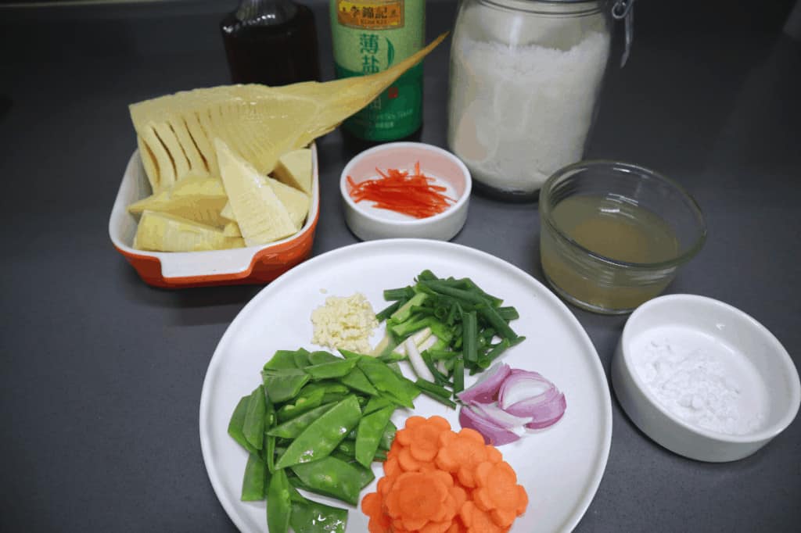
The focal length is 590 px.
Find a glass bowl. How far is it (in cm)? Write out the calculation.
Location: (614, 234)
Edges: (540, 241), (705, 224)
Size in pixels = √((705 − 540)² + (241 − 224)²) = 166 px
Actual size ≈ 11.7 cm
Depth = focal length × actual size ÷ size in pixels = 590 × 11.7 ÷ 166 = 41.6 cm
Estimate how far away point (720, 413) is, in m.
0.34
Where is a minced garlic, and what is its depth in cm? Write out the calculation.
Location: (344, 323)
Edges: (313, 324), (377, 322)
Size in pixels = √((377 − 313)² + (324 − 322)²) = 64 px
Actual size ≈ 4.1 cm
Depth = focal length × actual size ÷ size in pixels = 590 × 4.1 ÷ 64 = 37.8 cm
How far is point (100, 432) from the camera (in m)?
0.36
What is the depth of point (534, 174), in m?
0.46
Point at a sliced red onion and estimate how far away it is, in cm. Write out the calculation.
Location: (532, 398)
Edges: (503, 384), (563, 413)
Size in pixels = √((563 − 503)² + (413 − 384)²) = 67 px
Actual size ≈ 3.9 cm
Depth = focal length × actual size ÷ size in pixels = 590 × 3.9 ÷ 67 = 34.3 cm
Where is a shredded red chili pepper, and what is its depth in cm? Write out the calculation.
Location: (403, 193)
Edges: (347, 182), (455, 200)
Size in pixels = √((455 − 347)² + (200 − 182)²) = 109 px
Actual size ≈ 8.6 cm
Depth = focal length × actual size ÷ size in pixels = 590 × 8.6 ÷ 109 = 46.6 cm
